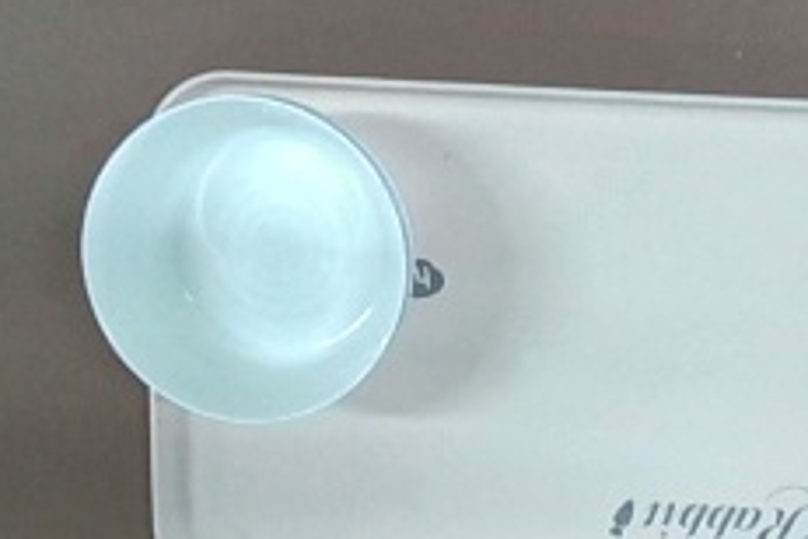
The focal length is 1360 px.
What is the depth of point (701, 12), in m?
0.519
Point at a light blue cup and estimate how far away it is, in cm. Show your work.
Location: (243, 225)
Endpoints: (82, 259), (410, 259)
Span in pixels = 410 - 82 = 328 px
Physical span ≈ 11.9 cm
Depth = focal length · physical span / span in pixels = 1360 · 11.9 / 328 = 49.3 cm
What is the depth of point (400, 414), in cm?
55.8
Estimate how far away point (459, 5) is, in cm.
52.4
